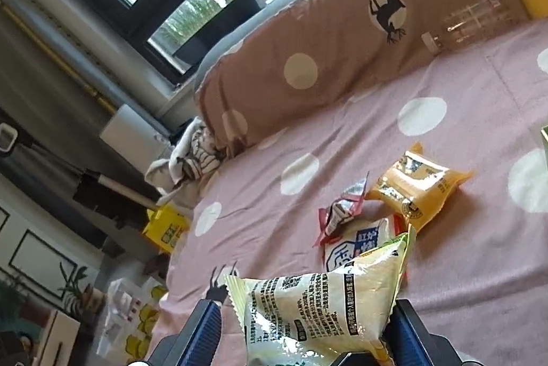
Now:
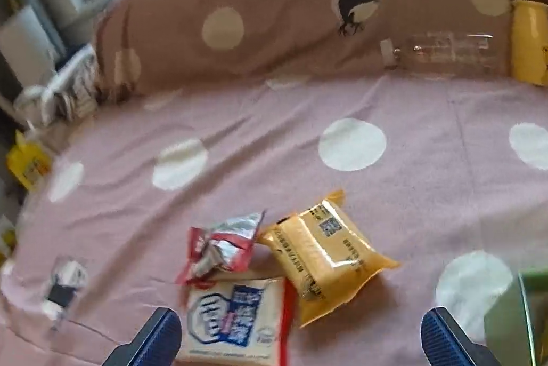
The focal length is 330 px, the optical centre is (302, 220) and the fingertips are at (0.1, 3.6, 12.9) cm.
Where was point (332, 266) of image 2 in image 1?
[422, 189]
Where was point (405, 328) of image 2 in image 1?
[491, 221]
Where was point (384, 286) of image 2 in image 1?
[468, 198]
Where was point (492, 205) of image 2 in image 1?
[536, 115]
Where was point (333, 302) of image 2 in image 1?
[429, 214]
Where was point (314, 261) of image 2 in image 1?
[408, 190]
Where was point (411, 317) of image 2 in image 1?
[494, 212]
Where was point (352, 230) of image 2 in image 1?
[431, 163]
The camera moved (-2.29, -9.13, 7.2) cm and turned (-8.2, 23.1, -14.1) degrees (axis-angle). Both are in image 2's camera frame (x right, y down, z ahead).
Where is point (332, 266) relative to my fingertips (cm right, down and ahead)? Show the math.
Same point in image 1: (422, 189)
Lens distortion: small
Without the rotation = (422, 189) rotated by (8.2, -23.1, 14.1) degrees = (295, 157)
Disparity in y = 157 - 266 = -109 px
Pixels from centre = 157 - 220 = -63 px
Depth = (focal length × move down - pixels from centre × move ahead) / disparity = (330 × (-9.13) - (-63) × 7.2) / (-109) = (-3012.9 - (-453.6)) / (-109) = -2559.3 / (-109) = 23.5 cm
Right of the camera = (x - centre x) × depth / focal length = (332 - 302) × 23.5 / 330 = 2.1 cm
Down from the camera = (y - centre y) × depth / focal length = (266 - 220) × 23.5 / 330 = 3.3 cm
Offset = (right, down, depth) - fingertips = (2.1, 3.3, 23.5) - (0.1, 3.6, 12.9) = (2.0, -0.3, 10.6) cm
If I closed now, would that point be between the fingertips? no
